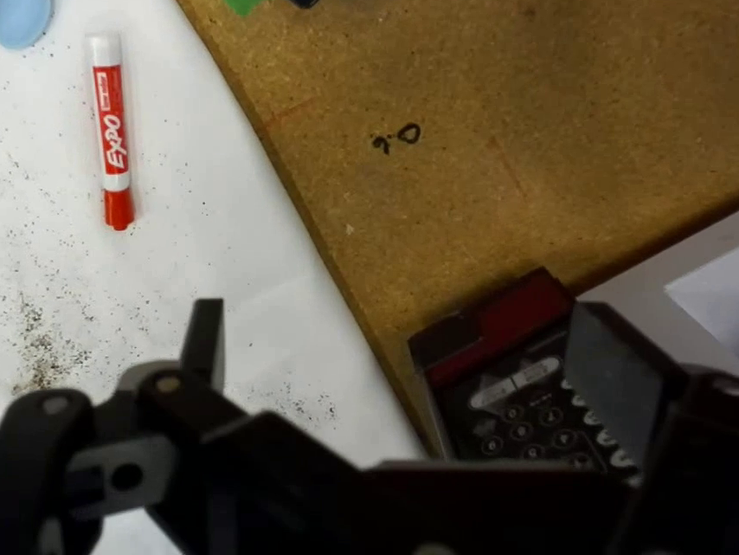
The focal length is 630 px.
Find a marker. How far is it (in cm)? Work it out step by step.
Position in the image: (106, 41)
Edge pixels: (103, 33), (122, 229)
Size in the image = √((122 - 103)² + (229 - 33)²) = 197 px
Actual size ≈ 11.9 cm
Distance = focal length × actual size / size in the image = 630 × 11.9 / 197 = 38.1 cm
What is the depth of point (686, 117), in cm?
38.3
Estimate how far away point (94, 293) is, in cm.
43.9
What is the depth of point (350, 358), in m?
0.452
